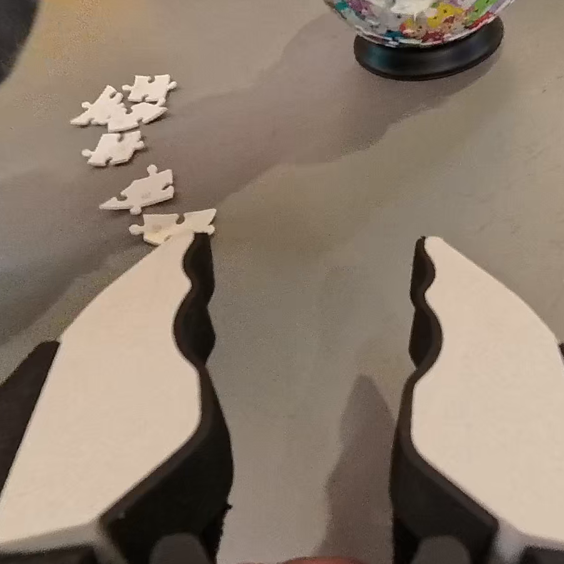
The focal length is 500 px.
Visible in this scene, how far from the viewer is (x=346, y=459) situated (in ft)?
0.581

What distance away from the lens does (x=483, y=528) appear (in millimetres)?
62

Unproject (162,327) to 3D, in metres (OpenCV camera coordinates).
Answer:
(-0.021, 0.009, 0.094)

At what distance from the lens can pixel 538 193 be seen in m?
0.222

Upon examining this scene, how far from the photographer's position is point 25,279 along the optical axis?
27.1cm

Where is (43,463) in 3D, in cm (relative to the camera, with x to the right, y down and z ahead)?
(-3.2, 2.5, 7.1)

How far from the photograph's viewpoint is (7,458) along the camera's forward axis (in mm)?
72

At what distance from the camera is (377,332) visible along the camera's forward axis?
0.665 feet

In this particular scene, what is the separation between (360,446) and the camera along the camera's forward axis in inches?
7.01

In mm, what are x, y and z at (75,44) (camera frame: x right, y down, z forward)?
(-164, -191, 418)

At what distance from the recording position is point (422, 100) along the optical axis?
27.9 cm

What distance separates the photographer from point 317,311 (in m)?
0.215
